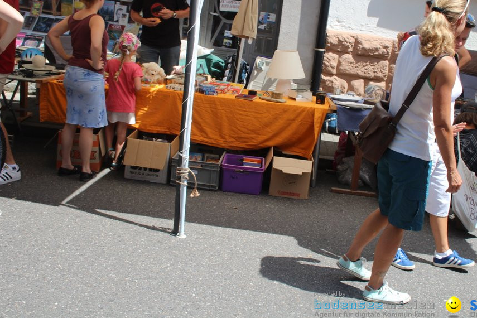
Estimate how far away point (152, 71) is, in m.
4.93
